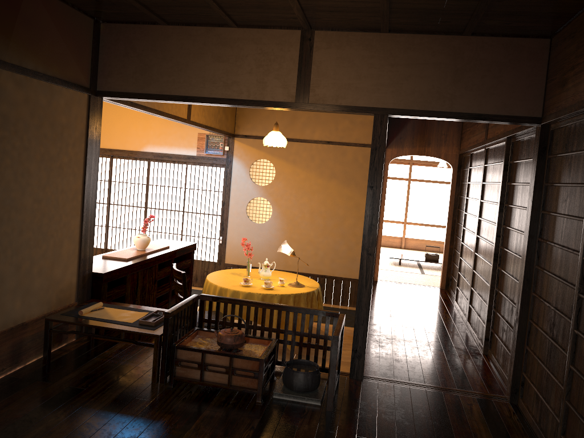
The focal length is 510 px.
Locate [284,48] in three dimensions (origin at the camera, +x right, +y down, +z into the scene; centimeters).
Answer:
(-6, -119, 384)

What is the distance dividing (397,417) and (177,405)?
1412mm

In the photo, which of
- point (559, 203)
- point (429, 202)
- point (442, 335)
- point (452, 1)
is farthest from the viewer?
point (429, 202)

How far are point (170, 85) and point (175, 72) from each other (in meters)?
0.10

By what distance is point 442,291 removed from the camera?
24.1 feet

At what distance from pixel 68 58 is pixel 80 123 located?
1.64 feet

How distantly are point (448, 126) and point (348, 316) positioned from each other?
3111 millimetres

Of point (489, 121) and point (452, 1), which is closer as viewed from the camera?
point (452, 1)

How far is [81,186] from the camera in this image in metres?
4.07

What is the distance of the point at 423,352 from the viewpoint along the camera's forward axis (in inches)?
180

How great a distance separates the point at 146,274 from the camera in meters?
5.15

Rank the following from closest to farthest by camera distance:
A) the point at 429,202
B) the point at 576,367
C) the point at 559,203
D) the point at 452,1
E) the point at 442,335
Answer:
the point at 576,367 → the point at 452,1 → the point at 559,203 → the point at 442,335 → the point at 429,202

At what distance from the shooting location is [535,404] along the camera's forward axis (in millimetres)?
3306

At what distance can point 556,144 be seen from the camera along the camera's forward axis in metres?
3.39

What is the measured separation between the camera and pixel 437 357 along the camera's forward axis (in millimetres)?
4469

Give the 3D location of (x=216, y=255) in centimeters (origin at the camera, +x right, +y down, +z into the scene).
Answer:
(-148, 100, 990)

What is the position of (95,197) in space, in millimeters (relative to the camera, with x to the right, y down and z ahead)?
(-1654, -62, 4256)

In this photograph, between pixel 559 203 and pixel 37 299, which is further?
pixel 37 299

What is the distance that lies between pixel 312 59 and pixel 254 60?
455 millimetres

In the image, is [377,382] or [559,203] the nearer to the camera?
[559,203]

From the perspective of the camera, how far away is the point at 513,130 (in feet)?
14.1

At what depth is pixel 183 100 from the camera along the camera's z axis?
13.1ft

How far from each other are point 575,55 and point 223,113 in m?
5.11
